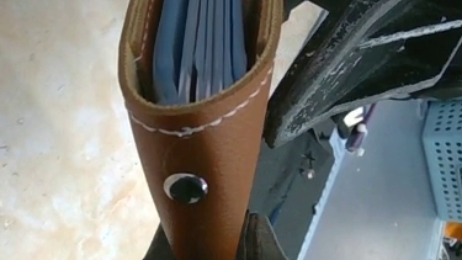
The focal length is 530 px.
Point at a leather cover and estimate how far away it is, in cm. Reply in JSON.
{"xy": [197, 138], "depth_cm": 7.8}
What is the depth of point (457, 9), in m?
0.168
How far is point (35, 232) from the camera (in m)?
0.235
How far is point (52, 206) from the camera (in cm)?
24.3
